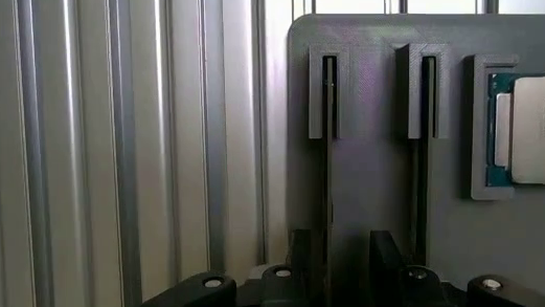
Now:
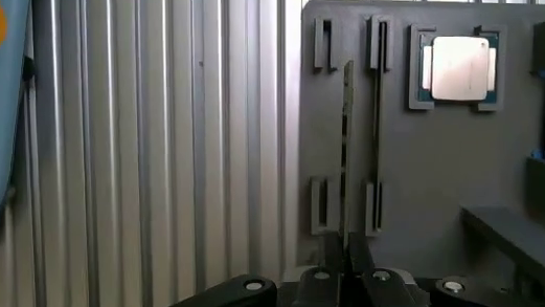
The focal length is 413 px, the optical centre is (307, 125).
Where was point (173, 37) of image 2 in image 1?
[85, 76]
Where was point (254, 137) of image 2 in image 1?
[218, 235]
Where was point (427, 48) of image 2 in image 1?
[502, 97]
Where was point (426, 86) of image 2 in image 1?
[501, 162]
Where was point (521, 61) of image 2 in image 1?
out of view
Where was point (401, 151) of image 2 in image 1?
[454, 261]
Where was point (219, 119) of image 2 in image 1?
[161, 208]
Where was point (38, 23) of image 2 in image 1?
out of view
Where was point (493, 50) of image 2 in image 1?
out of view
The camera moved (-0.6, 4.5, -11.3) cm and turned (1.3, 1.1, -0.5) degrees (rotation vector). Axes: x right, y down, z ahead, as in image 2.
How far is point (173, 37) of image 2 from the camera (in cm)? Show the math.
Same point in image 1: (85, 76)
Lens distortion: small
Without the rotation = (85, 76) rotated by (-1.3, -1.1, 0.5) degrees = (76, 83)
Shift in x = 76 - 173 = -97 px
Pixels from centre = 76 - 307 = -231 px
Depth = (focal length * move right - pixels from centre * move ahead) / shift = (413 * (-0.6) - (-231) * (-11.3)) / (-97) = (-247.8 - 2610.3) / (-97) = -2858.1 / (-97) = 29.5 cm
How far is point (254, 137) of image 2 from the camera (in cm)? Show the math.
Same point in image 1: (218, 235)
Lens distortion: small
Without the rotation = (218, 235) rotated by (-1.3, -1.1, 0.5) degrees = (208, 245)
Shift in y = 245 - 137 = 108 px
Pixels from centre = 245 - 125 = 120 px
Depth = (focal length * move down - pixels from centre * move ahead) / shift = (413 * 4.5 - 120 * (-11.3)) / 108 = (1858.5 - (-1356)) / 108 = 3214.5 / 108 = 29.8 cm
